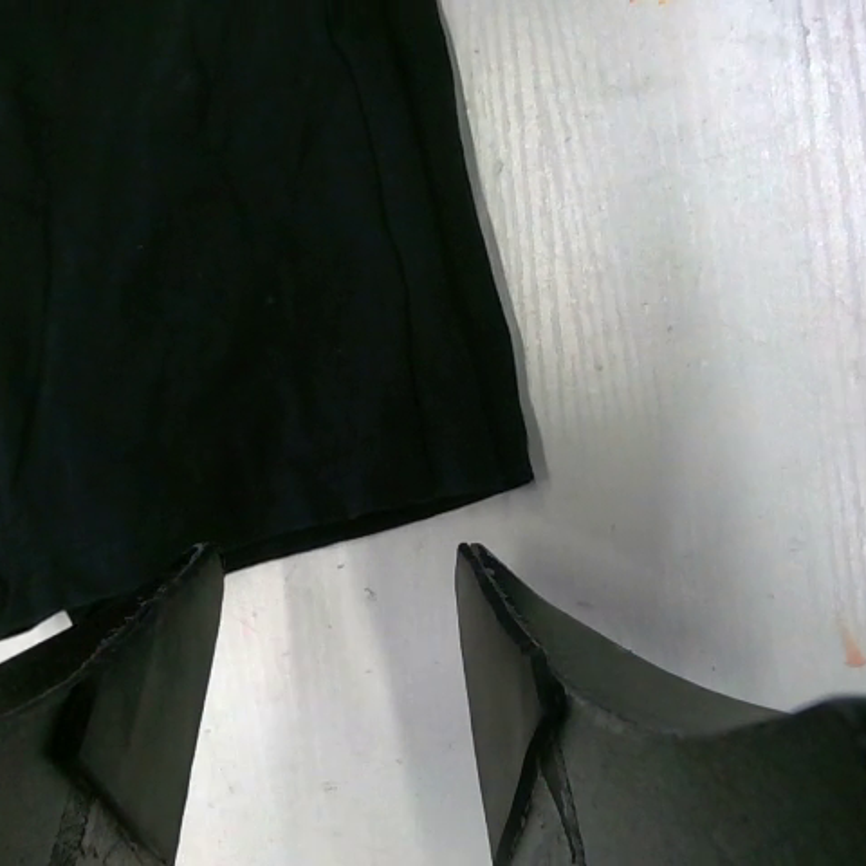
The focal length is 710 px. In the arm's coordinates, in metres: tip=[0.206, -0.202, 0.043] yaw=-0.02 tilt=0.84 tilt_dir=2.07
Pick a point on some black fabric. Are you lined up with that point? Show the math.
Black fabric: at (219, 311)
Going straight down, the gripper lands at: (411, 520)
Error right in the image: about -0.055 m
Error up in the image: about 0.053 m
Image right, in the arm's axes = (cos(yaw), sin(yaw)) = (cos(-0.02), sin(-0.02)) = (1.000, -0.020)
Image up, in the arm's axes = (-sin(yaw), cos(yaw)) = (0.020, 1.000)
Move = error right * image right + error up * image up = -0.055 * (1.000, -0.020) + 0.053 * (0.020, 1.000) = (-0.054, 0.054) m
Target = tip + move = (0.206, -0.202) + (-0.054, 0.054) = (0.152, -0.148) m
Distance to move = sqrt((-0.054)^2 + 0.054^2) = 0.076 m
Lined up (within 0.02 m)? 0.076 >= 0.02, so no
